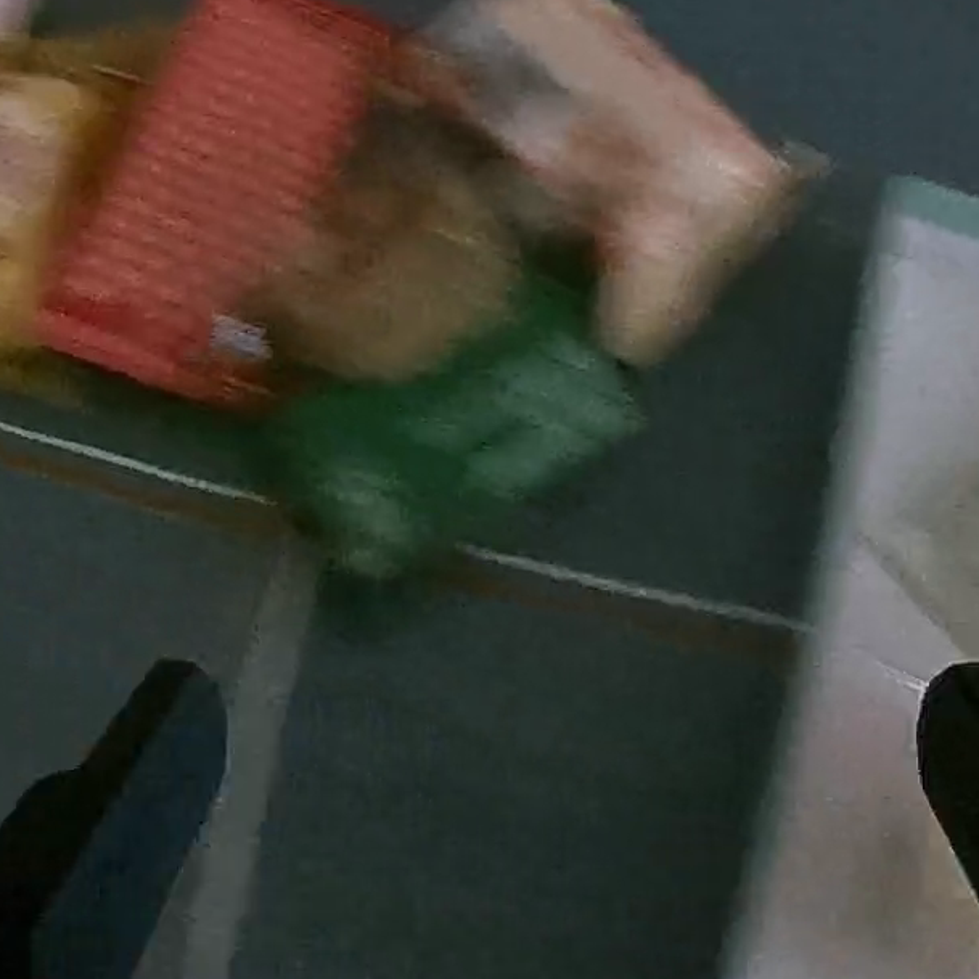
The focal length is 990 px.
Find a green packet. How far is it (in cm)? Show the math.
Location: (394, 475)
Edge pixels: (297, 514), (603, 350)
Apparent size = √((603 − 297)² + (514 − 350)²) = 347 px
Physical size ≈ 7.3 cm
Distance from the camera = focal length × physical size / apparent size = 990 × 7.3 / 347 = 20.8 cm
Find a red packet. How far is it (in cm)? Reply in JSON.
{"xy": [243, 134], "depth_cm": 23.0}
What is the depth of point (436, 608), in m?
0.214
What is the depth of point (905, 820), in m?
0.200
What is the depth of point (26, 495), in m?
0.217
